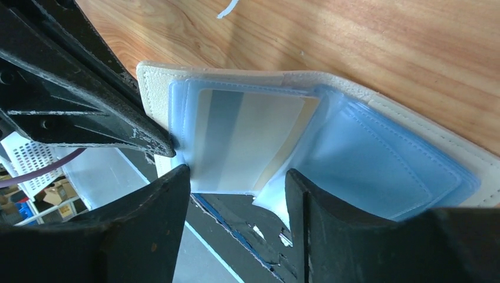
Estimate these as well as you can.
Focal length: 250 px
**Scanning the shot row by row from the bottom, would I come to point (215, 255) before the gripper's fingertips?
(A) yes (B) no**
A

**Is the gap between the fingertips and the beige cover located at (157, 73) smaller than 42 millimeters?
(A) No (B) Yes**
A

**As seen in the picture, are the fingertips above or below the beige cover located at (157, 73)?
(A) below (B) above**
A

